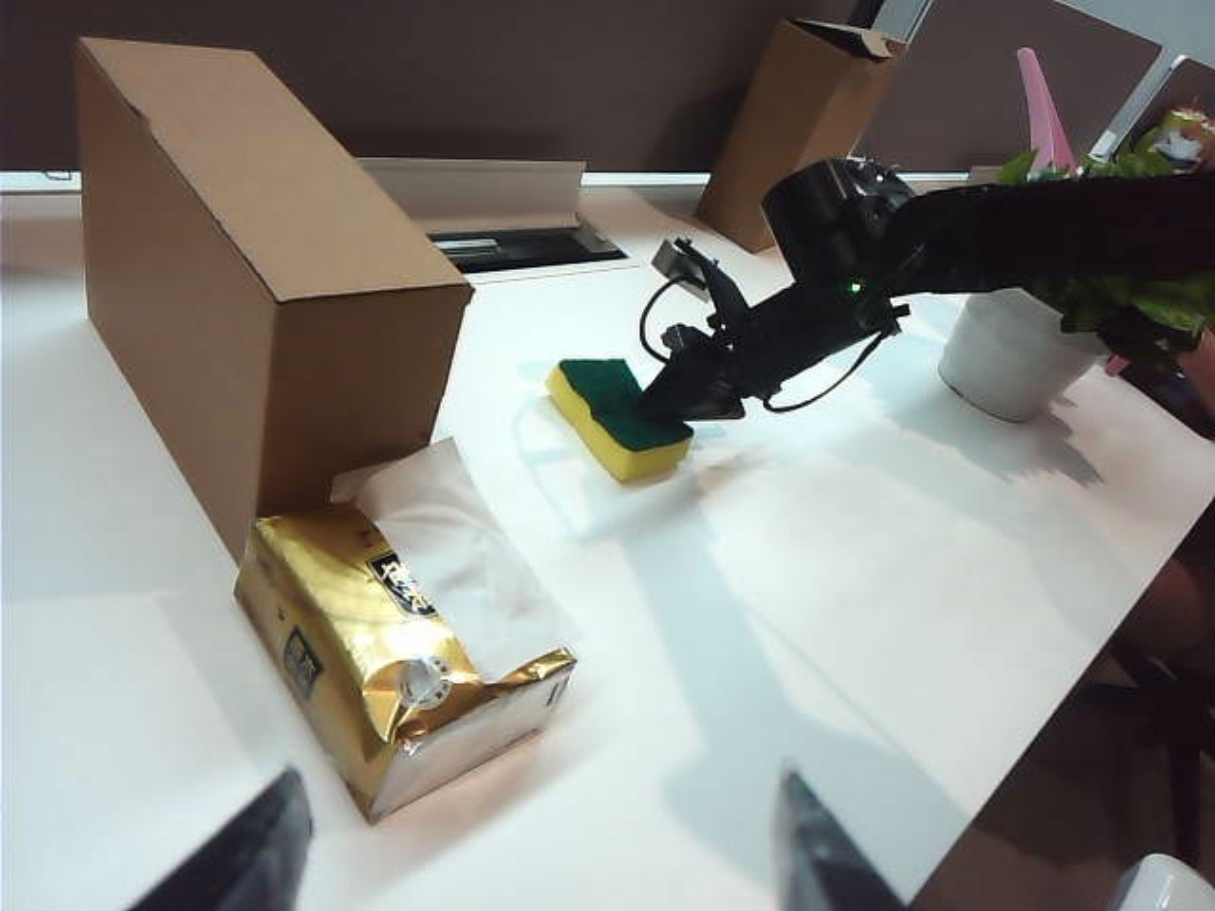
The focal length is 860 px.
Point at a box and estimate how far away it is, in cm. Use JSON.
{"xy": [249, 285], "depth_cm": 34.9}
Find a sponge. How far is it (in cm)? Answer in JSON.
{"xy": [617, 416], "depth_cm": 62.0}
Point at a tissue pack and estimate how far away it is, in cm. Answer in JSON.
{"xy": [401, 651], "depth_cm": 36.6}
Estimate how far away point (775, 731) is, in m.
0.491
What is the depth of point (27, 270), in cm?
55.4
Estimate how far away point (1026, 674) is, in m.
0.616
